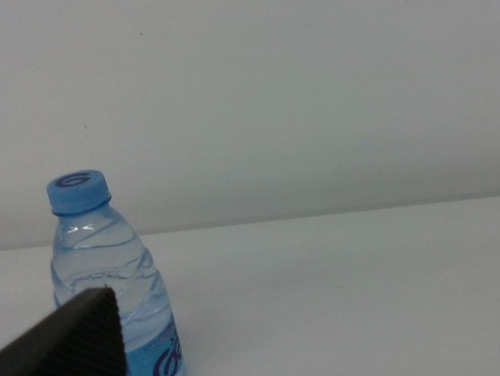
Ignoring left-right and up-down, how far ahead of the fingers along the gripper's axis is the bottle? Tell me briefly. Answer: 19.0 cm in the pointing direction.
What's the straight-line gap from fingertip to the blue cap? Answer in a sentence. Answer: It's 24.5 cm.
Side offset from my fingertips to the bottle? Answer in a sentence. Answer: That's 11.8 cm to the left.
